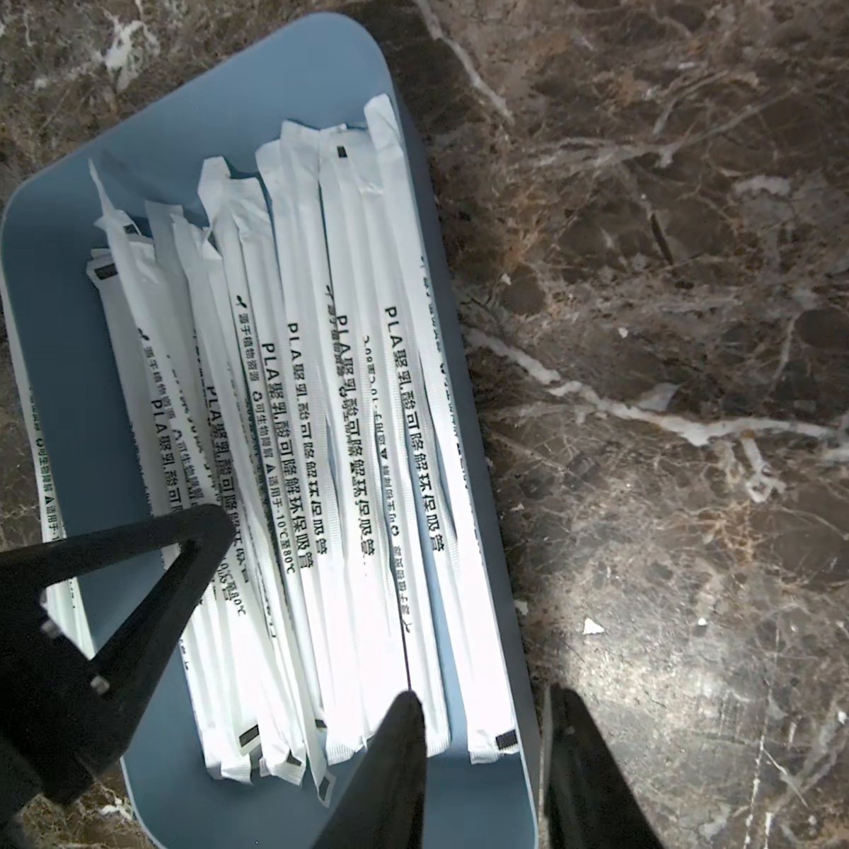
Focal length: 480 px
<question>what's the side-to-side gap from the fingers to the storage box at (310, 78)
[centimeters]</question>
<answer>6.0 cm to the left</answer>
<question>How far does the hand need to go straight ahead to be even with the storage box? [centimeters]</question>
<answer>approximately 13.5 cm</answer>
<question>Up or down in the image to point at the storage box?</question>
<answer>up</answer>
